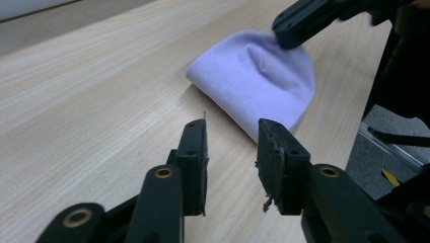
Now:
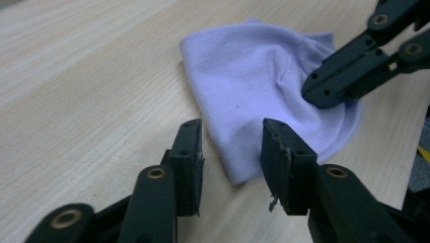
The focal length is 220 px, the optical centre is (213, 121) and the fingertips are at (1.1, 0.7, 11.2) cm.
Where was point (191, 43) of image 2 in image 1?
[195, 70]
